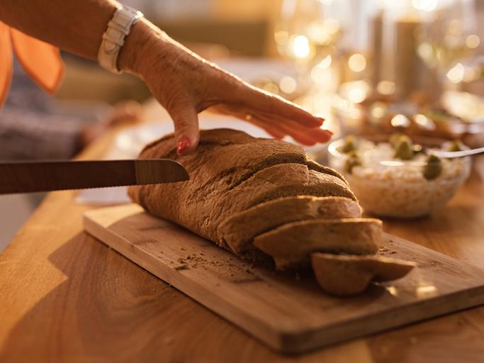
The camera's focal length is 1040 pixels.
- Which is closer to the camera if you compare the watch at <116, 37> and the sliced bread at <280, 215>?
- The sliced bread
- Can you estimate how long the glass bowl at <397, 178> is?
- About 135 mm
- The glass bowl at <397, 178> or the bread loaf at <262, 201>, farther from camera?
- The glass bowl
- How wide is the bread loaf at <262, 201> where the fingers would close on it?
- About 106 mm
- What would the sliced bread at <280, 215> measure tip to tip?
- About 115 mm
